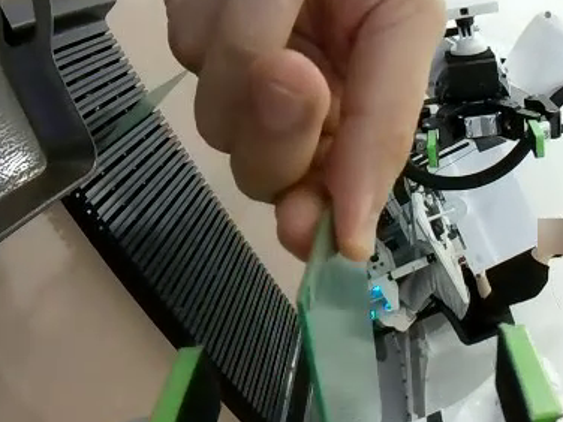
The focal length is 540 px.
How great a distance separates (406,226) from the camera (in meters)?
2.467

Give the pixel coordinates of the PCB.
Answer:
(337, 386)

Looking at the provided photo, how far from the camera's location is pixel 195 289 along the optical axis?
0.481m

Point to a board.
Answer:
(337,349)

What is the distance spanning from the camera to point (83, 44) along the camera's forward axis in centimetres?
47.6

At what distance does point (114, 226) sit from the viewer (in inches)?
16.51

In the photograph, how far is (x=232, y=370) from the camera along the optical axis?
47.5 centimetres

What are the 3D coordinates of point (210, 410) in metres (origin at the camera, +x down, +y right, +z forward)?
(0.059, -0.022, 0.152)

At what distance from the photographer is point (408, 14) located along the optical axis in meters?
0.147

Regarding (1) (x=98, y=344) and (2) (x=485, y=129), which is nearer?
(1) (x=98, y=344)

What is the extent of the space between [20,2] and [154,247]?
0.758ft

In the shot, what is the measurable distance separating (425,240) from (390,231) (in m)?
0.182

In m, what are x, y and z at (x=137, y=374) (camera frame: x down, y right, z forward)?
(0.125, -0.113, 0.397)

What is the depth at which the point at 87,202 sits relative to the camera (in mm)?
406

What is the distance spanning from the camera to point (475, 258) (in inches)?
97.99

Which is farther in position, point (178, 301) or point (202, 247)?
point (202, 247)

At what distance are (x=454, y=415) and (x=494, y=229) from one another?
184.3cm

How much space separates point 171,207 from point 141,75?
169mm

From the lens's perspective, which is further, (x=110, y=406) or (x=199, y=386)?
(x=110, y=406)
